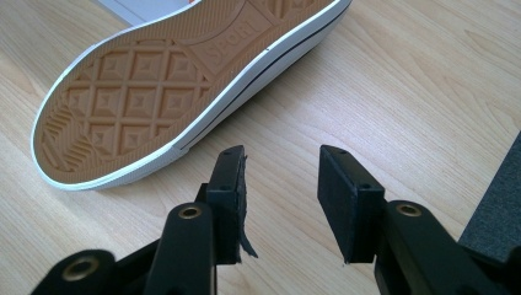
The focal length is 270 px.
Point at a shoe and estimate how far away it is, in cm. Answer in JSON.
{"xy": [152, 86], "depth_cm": 16.8}
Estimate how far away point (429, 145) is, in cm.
21.7
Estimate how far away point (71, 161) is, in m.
0.17
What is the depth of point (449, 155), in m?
0.21
